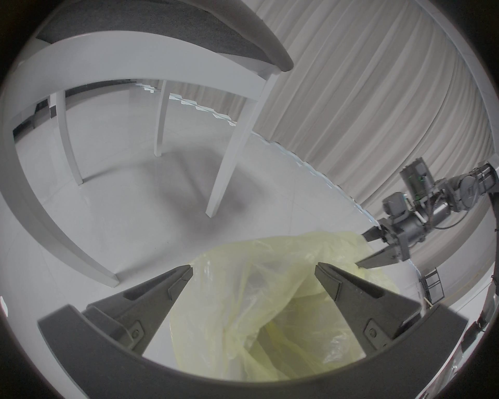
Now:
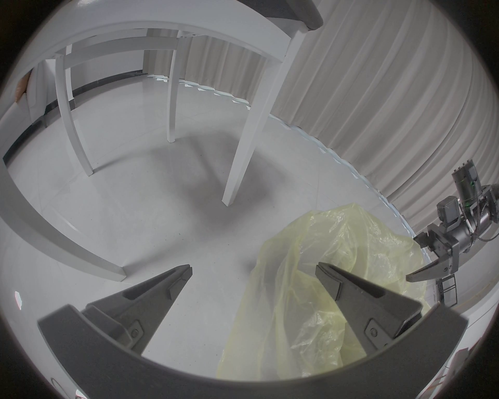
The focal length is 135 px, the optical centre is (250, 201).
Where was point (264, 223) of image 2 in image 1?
[244, 232]
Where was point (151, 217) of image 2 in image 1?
[141, 227]
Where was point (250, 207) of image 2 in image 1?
[231, 218]
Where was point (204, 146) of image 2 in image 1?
[188, 162]
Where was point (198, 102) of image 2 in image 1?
[183, 116]
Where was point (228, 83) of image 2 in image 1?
[212, 99]
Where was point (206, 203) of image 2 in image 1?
[191, 215]
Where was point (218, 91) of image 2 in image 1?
[200, 106]
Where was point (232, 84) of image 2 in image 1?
[215, 99]
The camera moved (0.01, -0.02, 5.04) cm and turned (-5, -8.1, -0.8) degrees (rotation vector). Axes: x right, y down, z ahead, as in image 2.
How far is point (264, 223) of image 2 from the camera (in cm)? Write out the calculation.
Match in image 1: (244, 232)
Lens distortion: small
Without the rotation = (244, 232) rotated by (5, 8.1, 0.8) degrees = (263, 220)
Parallax in y = 220 - 223 = -3 px, too small to triangulate
Depth ≈ 40.7 cm
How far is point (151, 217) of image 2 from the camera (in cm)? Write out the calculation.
Match in image 1: (141, 227)
Lens distortion: too large to triangulate
Depth ≈ 29.9 cm
